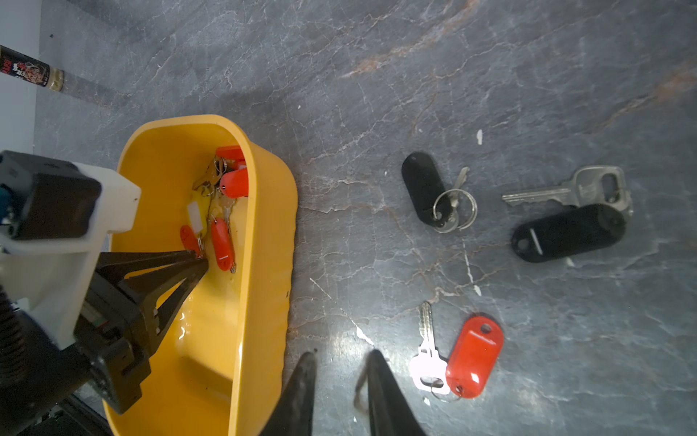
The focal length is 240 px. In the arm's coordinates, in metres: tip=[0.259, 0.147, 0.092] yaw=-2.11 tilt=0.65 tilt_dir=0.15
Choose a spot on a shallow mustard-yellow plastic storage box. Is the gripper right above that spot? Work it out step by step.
Shallow mustard-yellow plastic storage box: at (211, 388)
Spot straight below the gripper: (396, 297)
Gap right in the image ≈ -0.182 m
Gap up in the image ≈ -0.105 m
Image right, in the arm's axes = (cos(yaw), sin(yaw)) = (cos(-2.11), sin(-2.11)) = (-0.513, -0.858)
Image up, in the arm's axes = (-sin(yaw), cos(yaw)) = (0.858, -0.513)
Move = gap right · image right + gap up · image up = -0.182 · (-0.513, -0.858) + (-0.105) · (0.858, -0.513) = (0.003, 0.210) m
Target = tip + move = (0.259, 0.147) + (0.003, 0.210) = (0.262, 0.357) m
Distance to move = √(0.003² + 0.210²) = 0.210 m
Lined up (within 0.02 m)? 0.210 ≥ 0.02, so no
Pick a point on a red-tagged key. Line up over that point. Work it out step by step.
Red-tagged key: at (480, 341)
Spot straight below the gripper: (396, 297)
Gap right in the image ≈ 0.052 m
Gap up in the image ≈ -0.018 m
Image right, in the arm's axes = (cos(yaw), sin(yaw)) = (cos(-2.11), sin(-2.11)) = (-0.513, -0.858)
Image up, in the arm's axes = (-sin(yaw), cos(yaw)) = (0.858, -0.513)
Move = gap right · image right + gap up · image up = 0.052 · (-0.513, -0.858) + (-0.018) · (0.858, -0.513) = (-0.042, -0.035) m
Target = tip + move = (0.259, 0.147) + (-0.042, -0.035) = (0.217, 0.112) m
Distance to move = √((-0.042)² + (-0.035)²) = 0.055 m
Lined up to begin with (within 0.02 m)? 0.055 ≥ 0.02, so no
